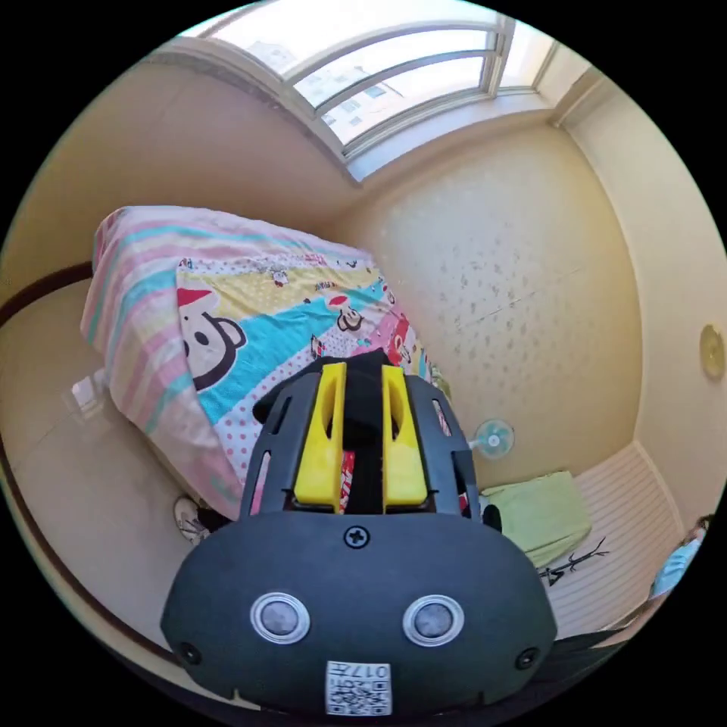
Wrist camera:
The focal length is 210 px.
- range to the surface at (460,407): 183 cm
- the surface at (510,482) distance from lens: 198 cm
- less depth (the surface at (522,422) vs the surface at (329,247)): The surface at (329,247)
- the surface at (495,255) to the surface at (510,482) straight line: 239 cm
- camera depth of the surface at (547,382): 149 cm
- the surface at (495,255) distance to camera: 128 cm
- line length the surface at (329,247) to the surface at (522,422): 213 cm
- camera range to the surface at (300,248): 63 cm
